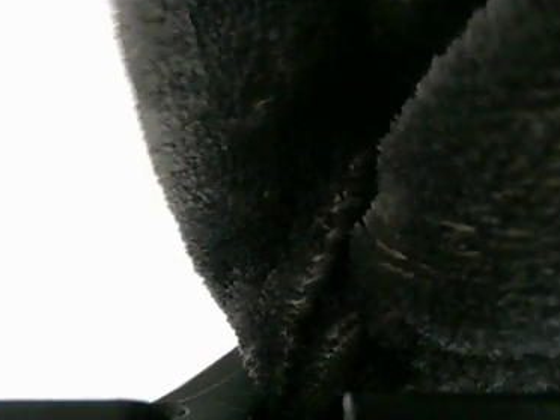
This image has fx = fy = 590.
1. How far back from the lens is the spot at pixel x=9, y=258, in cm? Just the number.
22
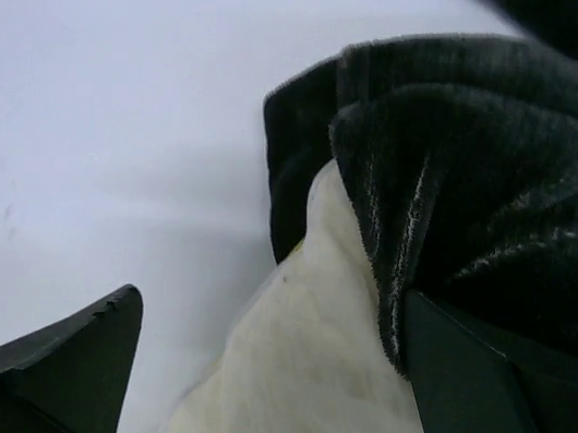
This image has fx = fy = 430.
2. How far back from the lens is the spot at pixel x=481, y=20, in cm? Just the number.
25
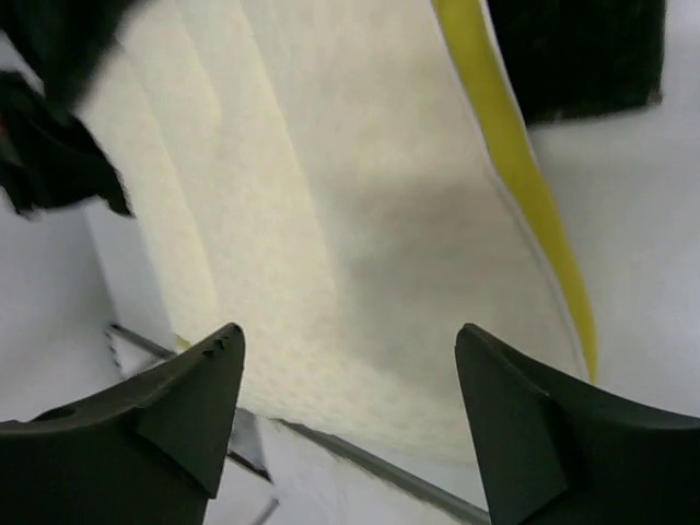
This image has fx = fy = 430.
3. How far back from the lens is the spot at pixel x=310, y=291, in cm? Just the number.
27
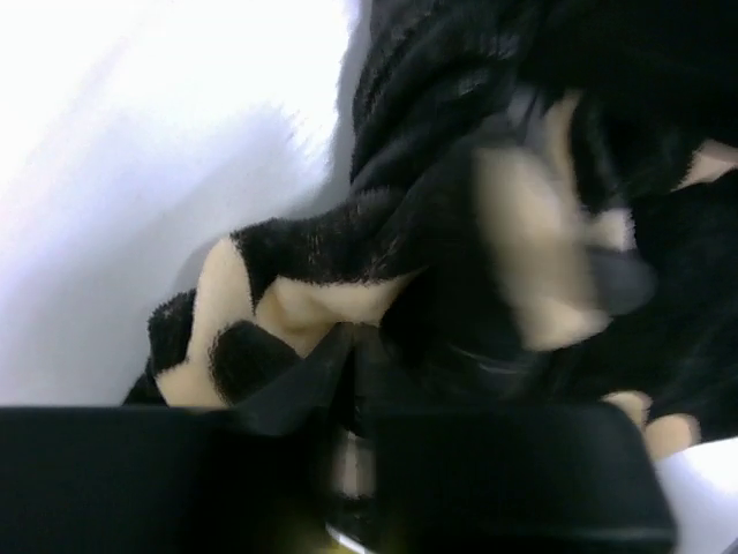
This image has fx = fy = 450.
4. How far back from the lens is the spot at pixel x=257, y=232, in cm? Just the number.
13
